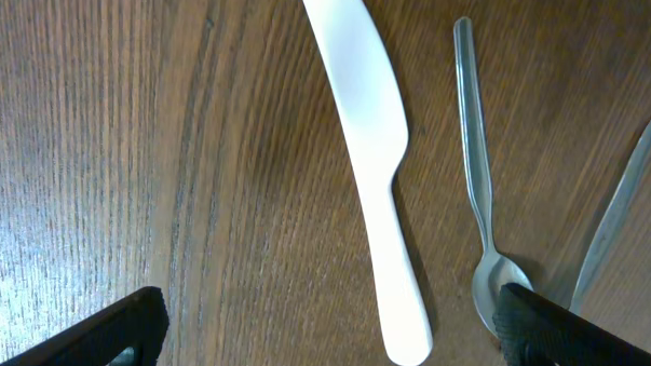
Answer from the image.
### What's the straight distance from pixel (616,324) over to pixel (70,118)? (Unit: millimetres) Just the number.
272

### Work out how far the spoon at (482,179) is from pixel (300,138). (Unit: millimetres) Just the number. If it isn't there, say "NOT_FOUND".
76

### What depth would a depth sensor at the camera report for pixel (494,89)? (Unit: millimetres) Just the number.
128

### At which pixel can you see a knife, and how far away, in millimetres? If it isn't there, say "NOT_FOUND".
(376,147), 128 mm

